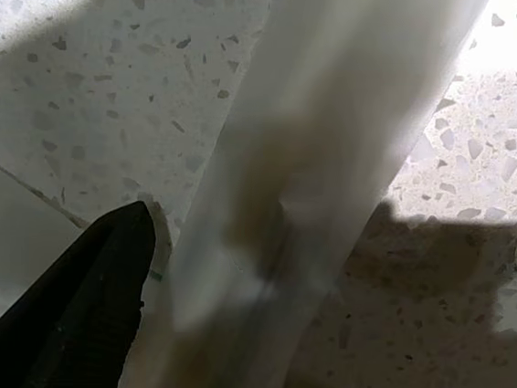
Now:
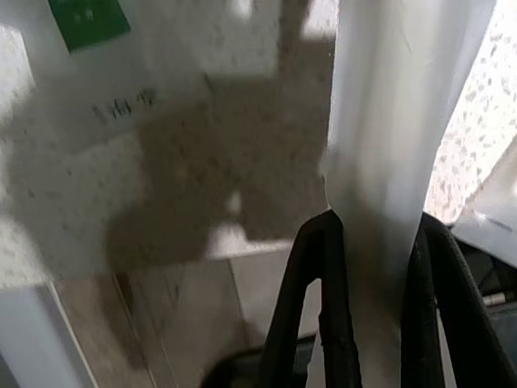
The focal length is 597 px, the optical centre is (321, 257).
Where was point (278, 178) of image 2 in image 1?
[331, 379]
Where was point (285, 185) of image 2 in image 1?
[348, 386]
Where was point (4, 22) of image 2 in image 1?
out of view
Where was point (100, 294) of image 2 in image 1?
out of view
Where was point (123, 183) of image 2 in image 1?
out of view
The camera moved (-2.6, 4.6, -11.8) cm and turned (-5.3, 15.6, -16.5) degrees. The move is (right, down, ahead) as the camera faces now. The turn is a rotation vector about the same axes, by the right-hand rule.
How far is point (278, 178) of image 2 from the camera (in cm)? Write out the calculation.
In image 1: (331, 379)
Lens distortion: small
Without the rotation = (331, 379) rotated by (5.3, -15.6, 16.5) degrees = (140, 300)
Parallax in x = 140 - 278 = -138 px
Pixels from centre = 140 - 321 = -181 px
Depth = (focal length * move right - pixels from centre * move ahead) / parallax = (597 * (-2.6) - (-181) * (-11.8)) / (-138) = (-1552.2 - 2135.8) / (-138) = -3688 / (-138) = 26.7 cm
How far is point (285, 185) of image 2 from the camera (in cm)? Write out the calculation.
In image 1: (348, 386)
Lens distortion: small
Without the rotation = (348, 386) rotated by (5.3, -15.6, 16.5) degrees = (155, 312)
Parallax in x = 155 - 285 = -130 px
Pixels from centre = 155 - 321 = -166 px
Depth = (focal length * move right - pixels from centre * move ahead) / parallax = (597 * (-2.6) - (-166) * (-11.8)) / (-130) = (-1552.2 - 1958.8) / (-130) = -3511 / (-130) = 27.0 cm
